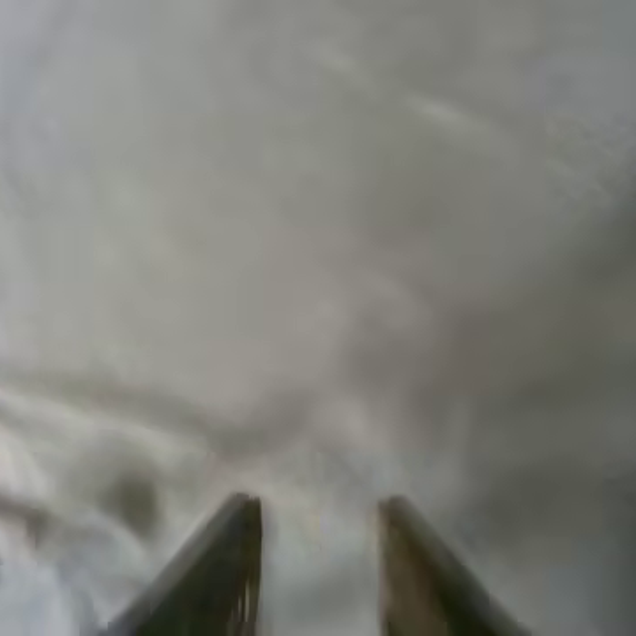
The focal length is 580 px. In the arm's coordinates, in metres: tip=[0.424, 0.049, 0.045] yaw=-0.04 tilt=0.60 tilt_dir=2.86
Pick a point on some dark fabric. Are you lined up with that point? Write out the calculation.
Dark fabric: at (325, 255)
Spot straight below the gripper: (440, 407)
Gap right in the image ≈ -0.033 m
Gap up in the image ≈ 0.034 m
Image right, in the arm's axes = (cos(yaw), sin(yaw)) = (cos(-0.04), sin(-0.04)) = (0.999, -0.040)
Image up, in the arm's axes = (-sin(yaw), cos(yaw)) = (0.040, 0.999)
Move = gap right × image right + gap up × image up = -0.033 × (0.999, -0.040) + 0.034 × (0.040, 0.999) = (-0.032, 0.035) m
New position = tip + move = (0.424, 0.049) + (-0.032, 0.035) = (0.392, 0.084) m
Distance to move = √((-0.032)² + 0.035²) = 0.047 m
Lined up (within 0.02 m)? 0.047 ≥ 0.02, so no
